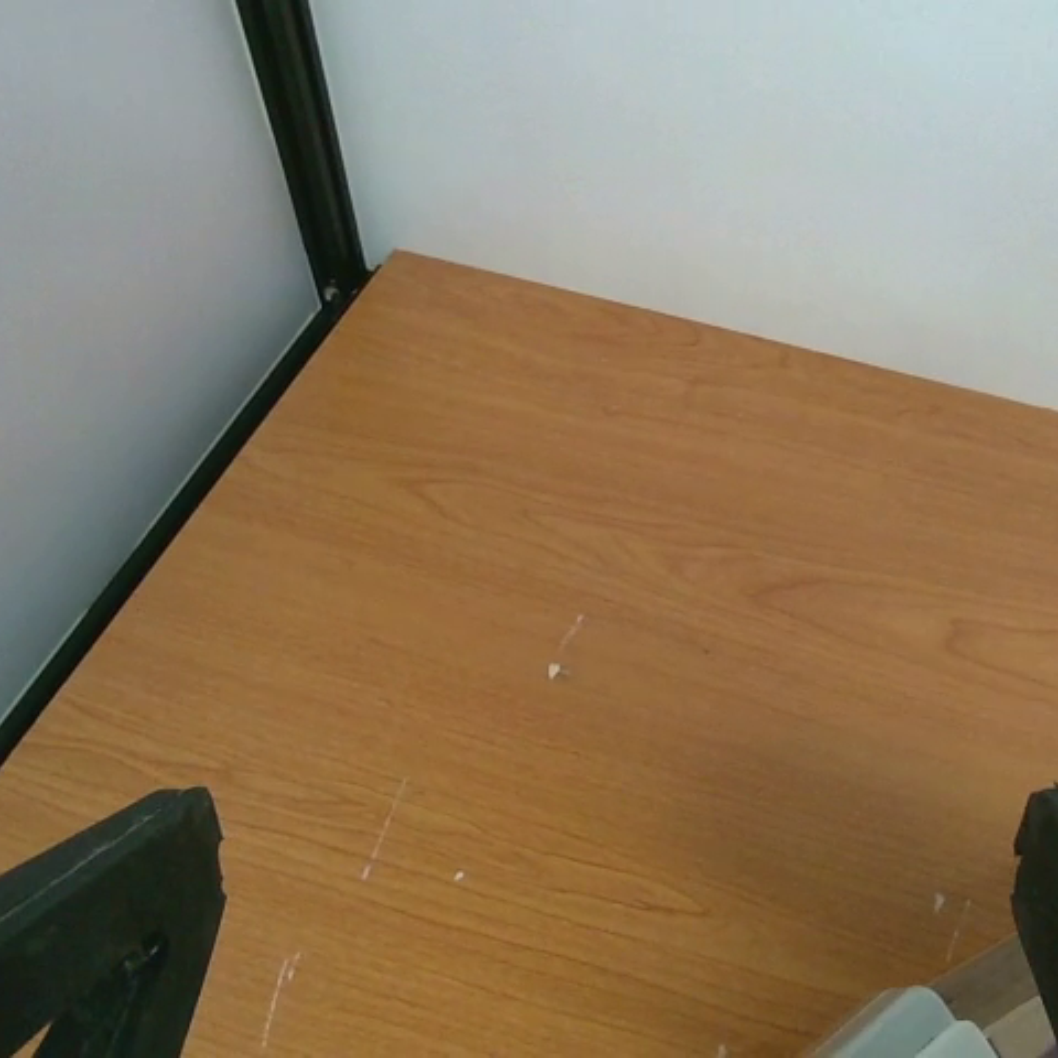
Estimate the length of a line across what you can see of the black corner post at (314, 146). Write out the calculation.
Real size ≈ 3.7 cm
Edge pixels: (281, 155), (337, 141)
Size in pixels = √((337 − 281)² + (155 − 141)²) = 58 px
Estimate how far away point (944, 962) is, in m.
0.364
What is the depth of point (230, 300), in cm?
55.6
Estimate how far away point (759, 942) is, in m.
0.365
